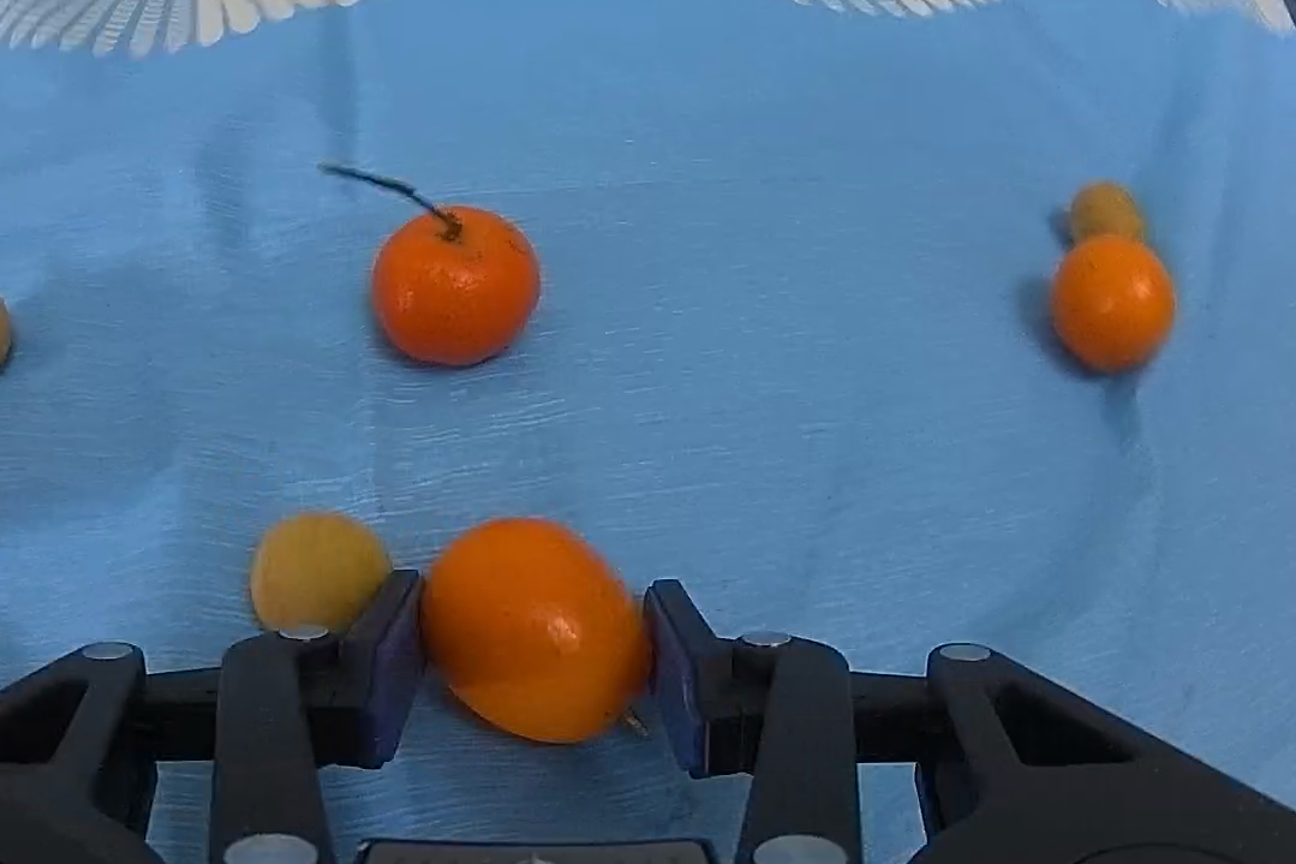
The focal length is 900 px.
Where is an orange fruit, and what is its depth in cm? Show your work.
Position in the image: (531, 630)
Edge pixels: (448, 547), (619, 718)
Apparent size = √((619 − 448)² + (718 − 547)²) = 242 px
Real size ≈ 3.5 cm
Depth = focal length × real size / apparent size = 900 × 3.5 / 242 = 13.0 cm
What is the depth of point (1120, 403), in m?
0.20
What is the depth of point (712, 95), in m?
0.28
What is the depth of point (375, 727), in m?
0.09
